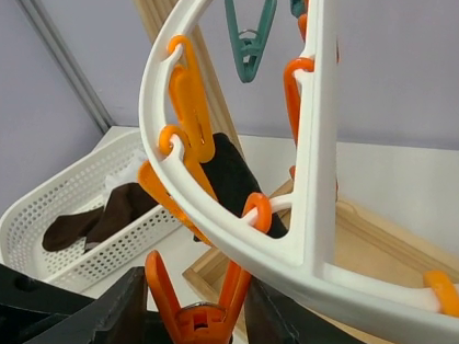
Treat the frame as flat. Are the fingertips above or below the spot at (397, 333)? In the frame, the fingertips are above the spot at (397, 333).
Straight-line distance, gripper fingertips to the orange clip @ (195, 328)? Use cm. The gap is 1.8 cm.
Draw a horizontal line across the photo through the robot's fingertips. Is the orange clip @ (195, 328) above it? No.
